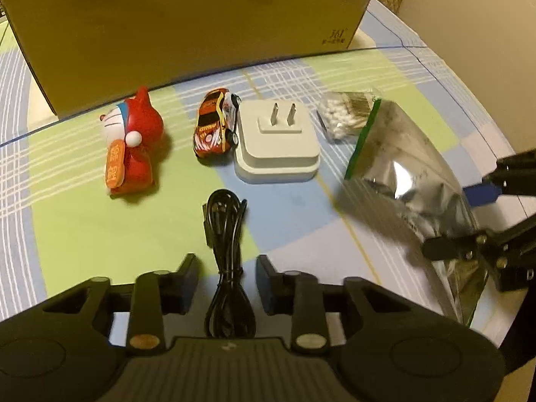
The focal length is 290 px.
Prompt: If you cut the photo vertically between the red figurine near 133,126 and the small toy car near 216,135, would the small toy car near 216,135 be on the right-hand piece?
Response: yes

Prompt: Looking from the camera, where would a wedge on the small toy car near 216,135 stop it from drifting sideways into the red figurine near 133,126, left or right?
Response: left

